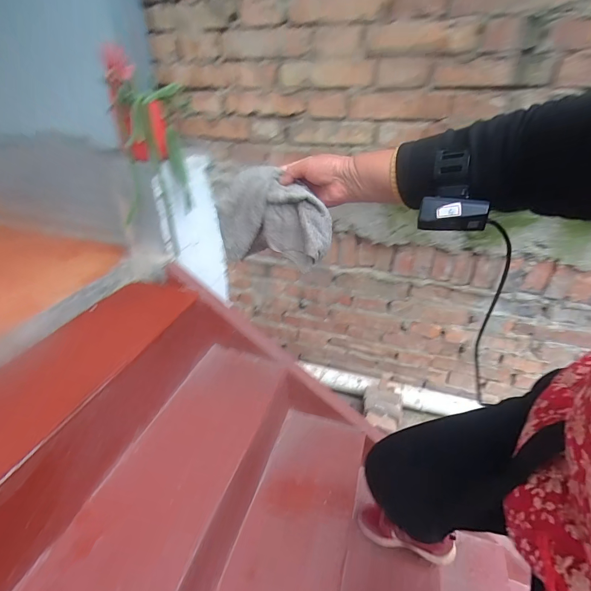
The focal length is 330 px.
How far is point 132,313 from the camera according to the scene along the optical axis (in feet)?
2.850

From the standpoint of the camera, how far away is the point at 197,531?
1.971ft

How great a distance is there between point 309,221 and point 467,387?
966mm

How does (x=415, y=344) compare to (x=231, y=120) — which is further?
(x=415, y=344)

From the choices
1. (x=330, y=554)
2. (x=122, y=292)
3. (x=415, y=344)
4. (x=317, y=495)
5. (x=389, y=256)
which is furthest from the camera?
(x=415, y=344)

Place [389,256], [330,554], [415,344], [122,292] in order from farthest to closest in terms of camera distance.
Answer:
[415,344]
[389,256]
[122,292]
[330,554]

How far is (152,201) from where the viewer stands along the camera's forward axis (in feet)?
2.791

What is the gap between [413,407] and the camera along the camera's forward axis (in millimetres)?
1155

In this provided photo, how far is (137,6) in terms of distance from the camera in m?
0.819

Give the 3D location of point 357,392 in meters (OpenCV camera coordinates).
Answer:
(0.223, 0.351, 1.203)

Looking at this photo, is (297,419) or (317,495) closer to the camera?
(317,495)

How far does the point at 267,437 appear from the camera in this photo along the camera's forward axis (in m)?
0.848

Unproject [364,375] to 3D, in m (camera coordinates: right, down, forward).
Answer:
(0.255, 0.295, 1.238)

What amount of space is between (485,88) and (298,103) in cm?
43.7

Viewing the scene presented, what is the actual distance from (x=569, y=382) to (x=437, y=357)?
0.762 metres

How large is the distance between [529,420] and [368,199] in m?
0.331

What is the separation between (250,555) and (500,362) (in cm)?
89.1

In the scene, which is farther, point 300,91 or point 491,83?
point 300,91

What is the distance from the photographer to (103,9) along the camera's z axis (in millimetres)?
774

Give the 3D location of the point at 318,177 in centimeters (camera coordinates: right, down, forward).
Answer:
(3.3, -16.9, 47.8)

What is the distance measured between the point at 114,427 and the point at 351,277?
2.476 feet

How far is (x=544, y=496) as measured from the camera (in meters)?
0.321

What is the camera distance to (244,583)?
0.679 m
